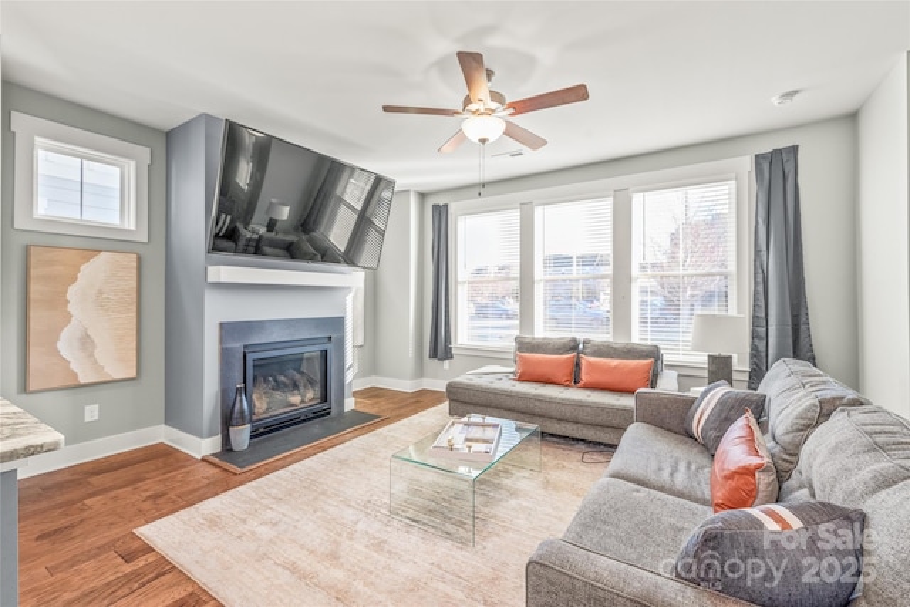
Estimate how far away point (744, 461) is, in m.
1.375
